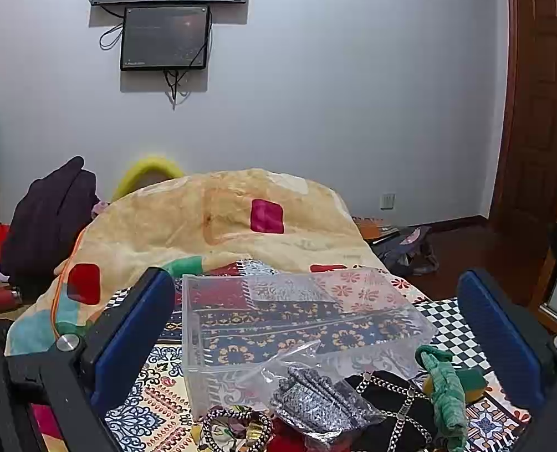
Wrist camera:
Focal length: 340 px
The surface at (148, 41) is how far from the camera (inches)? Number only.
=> 47.6
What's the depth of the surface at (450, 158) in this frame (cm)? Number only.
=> 190.2
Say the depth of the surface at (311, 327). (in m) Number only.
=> 0.437
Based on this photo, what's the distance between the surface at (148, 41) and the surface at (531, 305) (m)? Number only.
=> 1.993
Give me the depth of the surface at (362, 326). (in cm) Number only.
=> 43.7
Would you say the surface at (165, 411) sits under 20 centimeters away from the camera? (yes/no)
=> No
